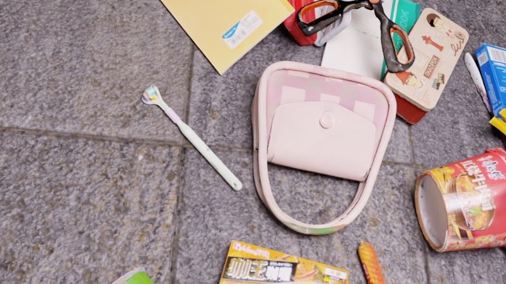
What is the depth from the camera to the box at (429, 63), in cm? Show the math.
Edge pixels: (451, 19), (398, 115)
True size parallel to the image plane ≈ 16.9 cm
Size in the image = √((451 − 398)² + (115 − 19)²) = 110 px
Focal length ≈ 580 px
Distance from the camera = focal length × true size / size in the image = 580 × 16.9 / 110 = 89.1 cm
